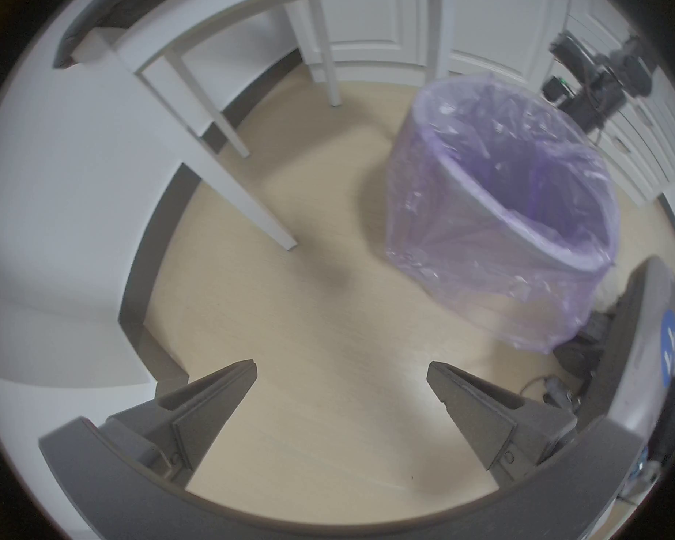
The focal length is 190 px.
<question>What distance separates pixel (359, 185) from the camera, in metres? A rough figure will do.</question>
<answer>It's 0.38 m away.</answer>
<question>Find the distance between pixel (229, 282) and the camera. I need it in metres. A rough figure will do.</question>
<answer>It's roughly 0.39 m from the lens.</answer>
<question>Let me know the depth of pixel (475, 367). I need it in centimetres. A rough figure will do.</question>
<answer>That's 25 cm.</answer>
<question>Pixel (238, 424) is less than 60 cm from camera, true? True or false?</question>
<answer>true</answer>
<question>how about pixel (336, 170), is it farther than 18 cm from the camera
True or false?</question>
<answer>true</answer>
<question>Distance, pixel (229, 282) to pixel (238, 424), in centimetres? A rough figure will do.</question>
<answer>Best guess: 31 cm.</answer>
